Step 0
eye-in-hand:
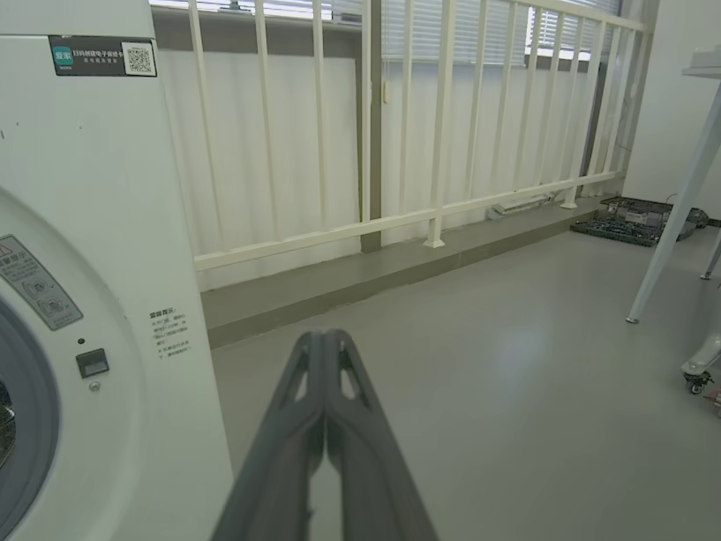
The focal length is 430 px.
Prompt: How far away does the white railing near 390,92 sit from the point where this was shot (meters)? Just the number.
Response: 1.50

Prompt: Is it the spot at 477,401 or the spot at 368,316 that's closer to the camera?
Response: spot at 477,401

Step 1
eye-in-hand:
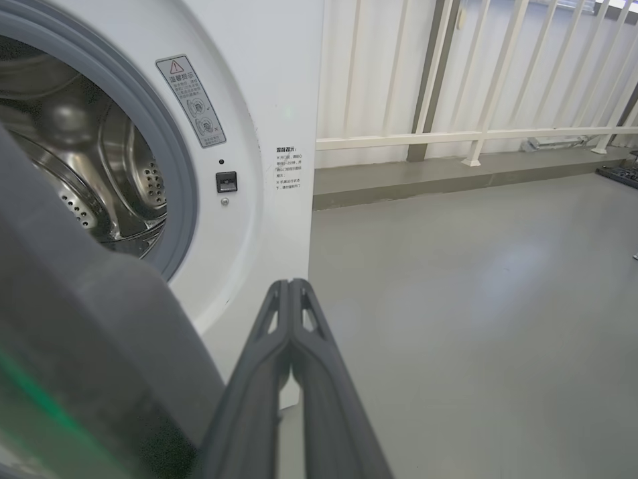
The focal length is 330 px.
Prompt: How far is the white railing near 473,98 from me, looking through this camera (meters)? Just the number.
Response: 1.47

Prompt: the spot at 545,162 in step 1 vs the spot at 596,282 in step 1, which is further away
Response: spot at 545,162 in step 1

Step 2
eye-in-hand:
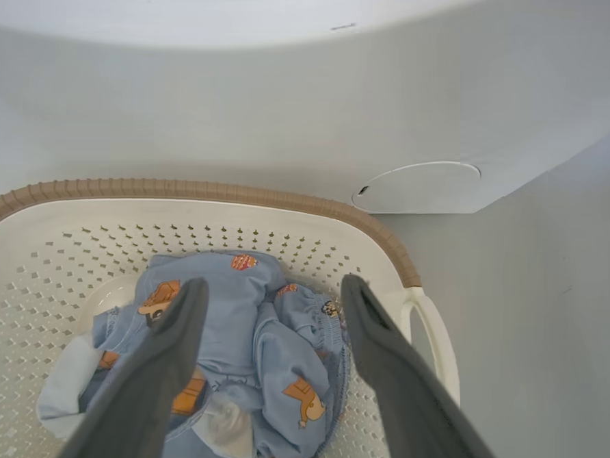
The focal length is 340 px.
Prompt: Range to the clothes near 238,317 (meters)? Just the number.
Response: 0.25

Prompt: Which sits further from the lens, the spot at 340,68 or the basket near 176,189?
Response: basket near 176,189

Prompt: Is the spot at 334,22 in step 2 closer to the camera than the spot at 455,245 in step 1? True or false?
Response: True.

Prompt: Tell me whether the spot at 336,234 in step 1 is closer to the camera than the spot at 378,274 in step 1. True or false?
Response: False.

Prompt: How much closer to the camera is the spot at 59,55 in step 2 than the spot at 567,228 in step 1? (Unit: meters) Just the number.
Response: 1.16

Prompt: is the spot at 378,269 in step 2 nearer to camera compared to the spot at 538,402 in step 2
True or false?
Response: True.

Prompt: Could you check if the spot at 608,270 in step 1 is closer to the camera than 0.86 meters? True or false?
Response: False.

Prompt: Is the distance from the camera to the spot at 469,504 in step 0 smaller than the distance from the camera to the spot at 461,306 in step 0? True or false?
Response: True.

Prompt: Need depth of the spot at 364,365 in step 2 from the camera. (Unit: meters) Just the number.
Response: 0.09

